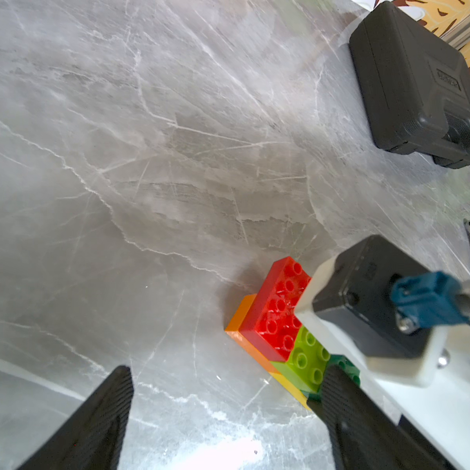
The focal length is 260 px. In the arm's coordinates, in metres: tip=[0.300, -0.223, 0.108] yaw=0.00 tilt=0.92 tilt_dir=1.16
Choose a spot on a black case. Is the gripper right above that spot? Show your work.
Black case: at (423, 102)
Spot straight below the gripper: (159, 360)
Error right in the image ≈ 0.281 m
Error up in the image ≈ 0.266 m
Image right, in the arm's axes = (cos(yaw), sin(yaw)) = (cos(0.00), sin(0.00)) = (1.000, 0.000)
Image up, in the arm's axes = (-sin(yaw), cos(yaw)) = (0.000, 1.000)
Move = error right · image right + error up · image up = 0.281 · (1.000, 0.000) + 0.266 · (0.000, 1.000) = (0.281, 0.266) m
New position = tip + move = (0.300, -0.223) + (0.281, 0.266) = (0.581, 0.043) m
Length of the move = √(0.281² + 0.266²) = 0.387 m
Lined up (within 0.02 m)? 0.387 ≥ 0.02, so no
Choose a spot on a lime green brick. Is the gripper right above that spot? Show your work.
Lime green brick: at (303, 369)
Spot straight below the gripper: (159, 360)
Error right in the image ≈ 0.087 m
Error up in the image ≈ -0.005 m
Image right, in the arm's axes = (cos(yaw), sin(yaw)) = (cos(0.00), sin(0.00)) = (1.000, 0.000)
Image up, in the arm's axes = (-sin(yaw), cos(yaw)) = (0.000, 1.000)
Move = error right · image right + error up · image up = 0.087 · (1.000, 0.000) + (-0.005) · (0.000, 1.000) = (0.087, -0.005) m
New position = tip + move = (0.300, -0.223) + (0.087, -0.005) = (0.387, -0.228) m
Length of the move = √(0.087² + (-0.005)²) = 0.087 m
Lined up (within 0.02 m)? 0.087 ≥ 0.02, so no
